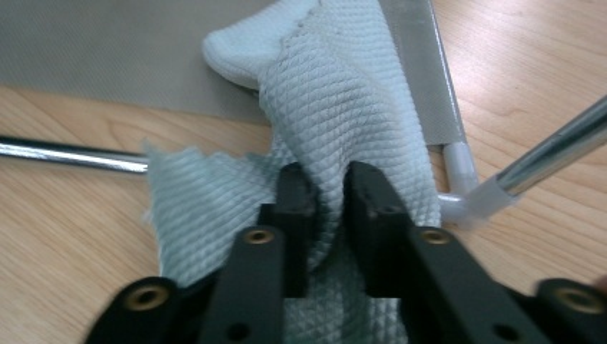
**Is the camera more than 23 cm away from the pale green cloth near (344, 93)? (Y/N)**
N

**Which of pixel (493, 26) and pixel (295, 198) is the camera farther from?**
Pixel (493, 26)

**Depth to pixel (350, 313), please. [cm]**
8.2 cm

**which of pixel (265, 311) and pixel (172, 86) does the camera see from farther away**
Pixel (172, 86)

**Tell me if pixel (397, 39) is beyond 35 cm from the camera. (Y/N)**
N

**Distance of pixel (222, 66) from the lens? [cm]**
12.8 cm

